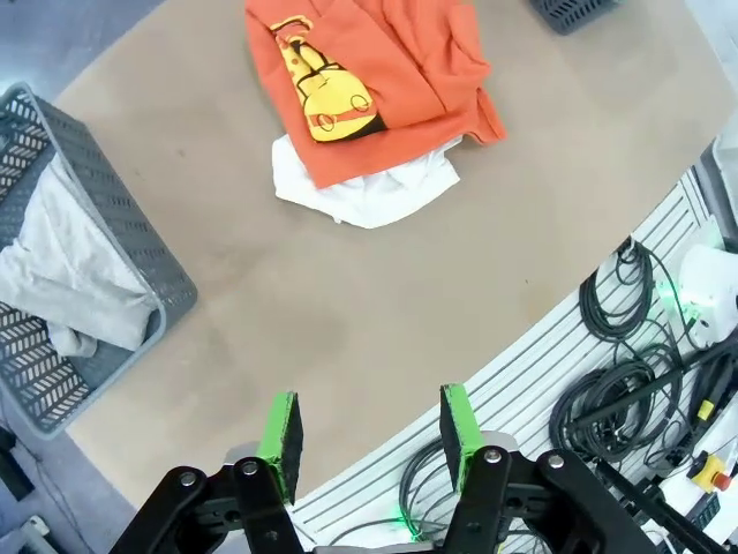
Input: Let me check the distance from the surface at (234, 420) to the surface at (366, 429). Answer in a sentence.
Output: My estimate is 6.1 inches.
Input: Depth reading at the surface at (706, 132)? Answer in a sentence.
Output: The surface at (706, 132) sits about 19.0 inches away.
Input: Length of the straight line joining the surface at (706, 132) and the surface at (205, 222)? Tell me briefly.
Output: 29.3 inches or so.
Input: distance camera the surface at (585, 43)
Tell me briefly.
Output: Roughly 17.6 inches.
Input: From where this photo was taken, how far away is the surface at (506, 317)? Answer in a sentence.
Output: The camera is 18.7 inches from the surface at (506, 317).
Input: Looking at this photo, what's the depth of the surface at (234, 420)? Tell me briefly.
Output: Approximately 17.9 inches.
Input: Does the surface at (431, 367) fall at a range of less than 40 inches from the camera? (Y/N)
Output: Y
